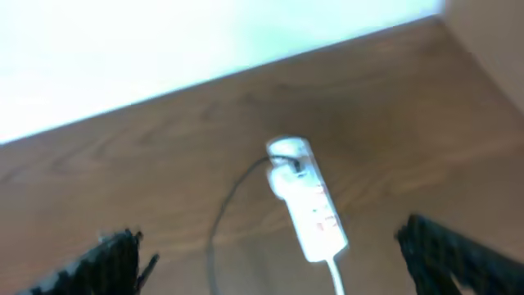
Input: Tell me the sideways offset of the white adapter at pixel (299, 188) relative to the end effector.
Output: Should be 6.0 cm to the right.
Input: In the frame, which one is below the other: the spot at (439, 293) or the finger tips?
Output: The spot at (439, 293) appears below the finger tips in the frame.
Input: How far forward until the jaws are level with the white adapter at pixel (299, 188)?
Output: Looks like 27.8 cm.
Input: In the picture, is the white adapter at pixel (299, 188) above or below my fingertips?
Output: In the picture, the white adapter at pixel (299, 188) is above the fingertips.
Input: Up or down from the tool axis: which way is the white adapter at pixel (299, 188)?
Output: The gripper should go down.
